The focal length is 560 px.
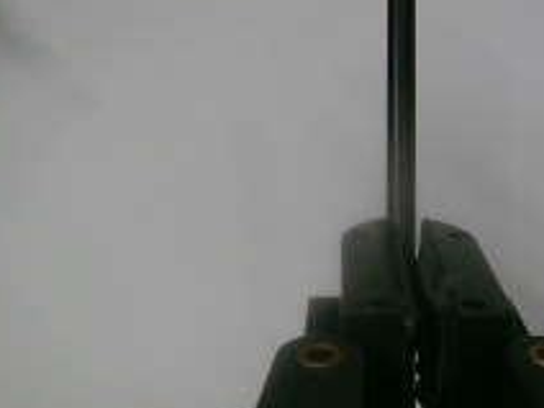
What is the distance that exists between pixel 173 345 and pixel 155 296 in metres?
0.021

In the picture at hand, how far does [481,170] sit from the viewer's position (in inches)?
7.91

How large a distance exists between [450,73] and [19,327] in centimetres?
19.8

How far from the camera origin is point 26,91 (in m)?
0.293

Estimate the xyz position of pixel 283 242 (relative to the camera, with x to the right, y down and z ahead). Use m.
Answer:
(0.005, 0.015, 0.209)

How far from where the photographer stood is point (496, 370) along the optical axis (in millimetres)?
71

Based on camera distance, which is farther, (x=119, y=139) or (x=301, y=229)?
(x=119, y=139)

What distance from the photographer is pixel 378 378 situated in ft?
0.249

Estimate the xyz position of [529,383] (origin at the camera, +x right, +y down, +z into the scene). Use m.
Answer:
(0.031, 0.021, 0.062)

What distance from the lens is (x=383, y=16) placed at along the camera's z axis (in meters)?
0.255

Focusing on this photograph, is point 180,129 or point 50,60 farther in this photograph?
point 50,60

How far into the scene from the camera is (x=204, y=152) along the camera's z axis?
0.795ft

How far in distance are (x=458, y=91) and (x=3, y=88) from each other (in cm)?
22.0

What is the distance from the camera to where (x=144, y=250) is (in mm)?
225

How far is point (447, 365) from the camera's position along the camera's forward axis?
0.073m

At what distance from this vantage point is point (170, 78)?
27.1 cm

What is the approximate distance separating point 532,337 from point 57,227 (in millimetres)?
211

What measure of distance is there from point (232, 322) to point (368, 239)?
111mm

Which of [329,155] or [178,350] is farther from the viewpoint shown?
[329,155]

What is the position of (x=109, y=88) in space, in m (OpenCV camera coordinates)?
(-0.075, -0.053, 0.278)

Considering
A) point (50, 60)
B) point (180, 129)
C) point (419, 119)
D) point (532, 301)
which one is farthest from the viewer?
point (50, 60)

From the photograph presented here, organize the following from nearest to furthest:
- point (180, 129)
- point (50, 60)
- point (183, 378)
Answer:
1. point (183, 378)
2. point (180, 129)
3. point (50, 60)

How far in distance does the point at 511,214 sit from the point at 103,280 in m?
0.155
